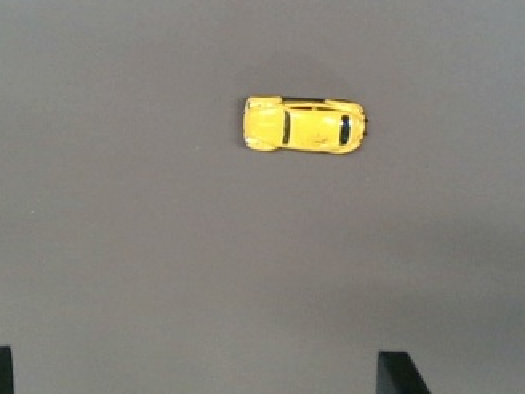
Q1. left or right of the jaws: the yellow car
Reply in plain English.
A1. In the photo, the yellow car is found to the right of the gripper.

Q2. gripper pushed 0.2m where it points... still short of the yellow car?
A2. yep

